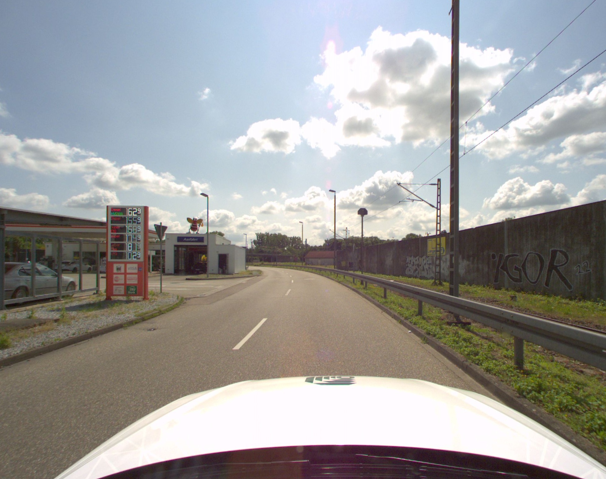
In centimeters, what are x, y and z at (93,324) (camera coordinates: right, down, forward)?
(-504, 206, 761)

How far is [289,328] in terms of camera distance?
22.8ft

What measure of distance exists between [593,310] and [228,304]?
41.4 feet

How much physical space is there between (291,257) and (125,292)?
59.4m

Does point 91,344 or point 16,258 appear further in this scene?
point 16,258

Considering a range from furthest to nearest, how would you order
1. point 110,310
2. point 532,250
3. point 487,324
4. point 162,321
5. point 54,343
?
point 532,250, point 110,310, point 162,321, point 54,343, point 487,324

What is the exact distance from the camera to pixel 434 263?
25907 mm

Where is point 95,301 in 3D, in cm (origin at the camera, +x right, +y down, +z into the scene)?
(-747, 226, 1144)

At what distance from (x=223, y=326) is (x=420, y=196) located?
18104 mm

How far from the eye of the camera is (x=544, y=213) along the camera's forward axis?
14.1 m

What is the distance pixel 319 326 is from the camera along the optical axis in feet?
22.9

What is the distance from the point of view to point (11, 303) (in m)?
9.63

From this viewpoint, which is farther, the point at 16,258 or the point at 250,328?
the point at 16,258

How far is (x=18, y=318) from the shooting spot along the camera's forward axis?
7712 millimetres

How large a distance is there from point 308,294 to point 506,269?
39.0 feet

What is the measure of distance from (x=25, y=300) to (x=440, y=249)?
2168cm

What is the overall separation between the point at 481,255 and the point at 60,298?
22.0 m

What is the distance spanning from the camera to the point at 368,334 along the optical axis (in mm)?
6092

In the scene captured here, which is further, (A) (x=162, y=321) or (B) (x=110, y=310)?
(B) (x=110, y=310)

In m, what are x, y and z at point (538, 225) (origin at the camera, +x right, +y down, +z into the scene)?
(11.80, -0.67, 14.34)

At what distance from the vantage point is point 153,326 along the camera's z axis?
7.90 meters

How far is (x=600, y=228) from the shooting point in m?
11.1

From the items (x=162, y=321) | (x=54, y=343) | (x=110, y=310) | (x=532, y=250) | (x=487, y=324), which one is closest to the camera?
(x=487, y=324)
